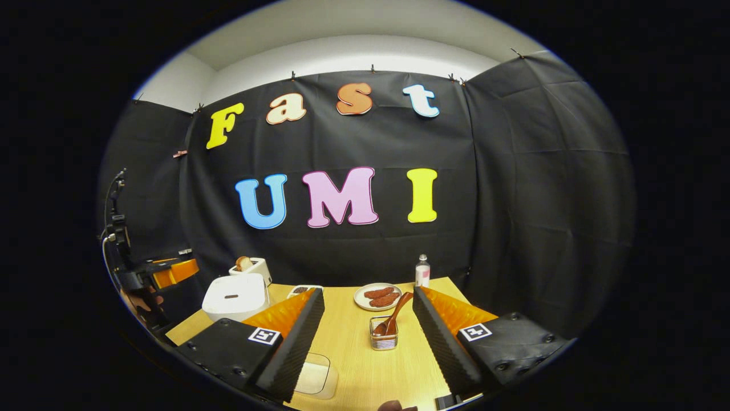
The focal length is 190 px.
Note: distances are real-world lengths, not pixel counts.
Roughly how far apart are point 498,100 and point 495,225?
2.665 ft

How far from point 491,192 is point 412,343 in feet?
2.880

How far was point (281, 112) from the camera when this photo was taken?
0.799 metres

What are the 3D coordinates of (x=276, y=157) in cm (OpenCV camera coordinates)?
(-46.7, -31.0, 83.1)

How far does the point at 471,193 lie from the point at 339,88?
100.6 centimetres

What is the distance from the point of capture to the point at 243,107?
2.444 ft

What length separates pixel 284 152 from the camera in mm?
832

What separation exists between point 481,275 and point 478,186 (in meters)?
0.580

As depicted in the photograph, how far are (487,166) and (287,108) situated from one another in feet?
3.828

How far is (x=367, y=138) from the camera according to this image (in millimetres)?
854

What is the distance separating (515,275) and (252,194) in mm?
1417

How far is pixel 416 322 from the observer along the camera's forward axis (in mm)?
488

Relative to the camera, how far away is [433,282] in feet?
2.390

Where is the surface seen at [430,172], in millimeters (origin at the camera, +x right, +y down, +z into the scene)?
(326, -219, 880)

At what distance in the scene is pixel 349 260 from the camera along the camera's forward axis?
90.2cm

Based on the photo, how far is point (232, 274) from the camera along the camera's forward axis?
0.635 m

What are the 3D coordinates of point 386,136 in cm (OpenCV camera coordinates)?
(10.4, -42.5, 85.8)

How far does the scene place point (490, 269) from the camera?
0.774m
